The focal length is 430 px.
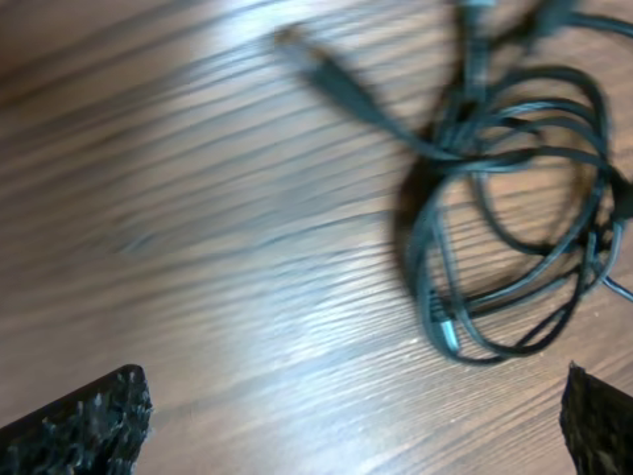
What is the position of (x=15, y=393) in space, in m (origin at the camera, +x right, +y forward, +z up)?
(-0.114, 0.174, -0.059)

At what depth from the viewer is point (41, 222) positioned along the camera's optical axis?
14.8 centimetres

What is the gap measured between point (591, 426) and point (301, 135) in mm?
122

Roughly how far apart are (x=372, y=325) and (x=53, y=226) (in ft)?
0.44

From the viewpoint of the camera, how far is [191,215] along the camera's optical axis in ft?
0.52

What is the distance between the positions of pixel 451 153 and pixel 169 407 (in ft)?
0.54

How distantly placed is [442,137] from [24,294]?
16.2 cm

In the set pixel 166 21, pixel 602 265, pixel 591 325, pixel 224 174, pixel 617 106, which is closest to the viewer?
pixel 166 21

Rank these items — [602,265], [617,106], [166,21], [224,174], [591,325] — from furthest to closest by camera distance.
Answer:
[591,325] > [602,265] > [617,106] > [224,174] > [166,21]

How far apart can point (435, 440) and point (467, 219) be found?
153 millimetres

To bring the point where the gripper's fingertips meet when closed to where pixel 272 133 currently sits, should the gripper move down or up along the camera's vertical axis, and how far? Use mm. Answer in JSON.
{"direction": "up", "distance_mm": 70}

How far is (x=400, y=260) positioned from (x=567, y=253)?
102 mm

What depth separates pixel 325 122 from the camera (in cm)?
15.6

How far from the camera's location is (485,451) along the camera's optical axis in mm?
285

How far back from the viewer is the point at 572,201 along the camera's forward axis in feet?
0.67

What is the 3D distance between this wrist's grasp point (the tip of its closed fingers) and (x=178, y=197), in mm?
96

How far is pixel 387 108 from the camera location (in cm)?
15.9

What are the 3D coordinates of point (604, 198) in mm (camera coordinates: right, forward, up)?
(149, 206, 20)

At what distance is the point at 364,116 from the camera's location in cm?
15.8

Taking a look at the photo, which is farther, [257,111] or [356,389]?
[356,389]

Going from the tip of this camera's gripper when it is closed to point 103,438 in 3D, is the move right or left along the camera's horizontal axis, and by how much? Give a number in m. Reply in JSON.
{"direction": "left", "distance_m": 0.048}

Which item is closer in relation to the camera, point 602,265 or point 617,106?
point 617,106

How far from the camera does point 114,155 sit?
144 mm

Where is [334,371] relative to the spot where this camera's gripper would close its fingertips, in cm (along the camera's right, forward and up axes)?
(0.0, 11.8, -3.2)

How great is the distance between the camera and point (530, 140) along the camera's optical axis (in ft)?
0.59

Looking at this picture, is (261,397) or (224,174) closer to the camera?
(224,174)

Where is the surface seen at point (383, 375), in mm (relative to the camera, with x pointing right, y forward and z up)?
(35, 223, -73)
